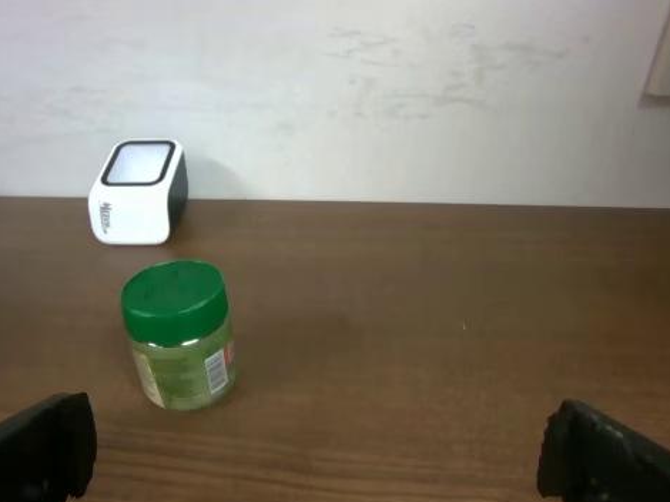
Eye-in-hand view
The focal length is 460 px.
Horizontally speaking, does the barcode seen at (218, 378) need to move left or right to be in the middle of the image? right
On the screen, which way vertically is the barcode from the jar? Up or down? down
Does the jar span less than 5cm in width? Answer yes or no. No
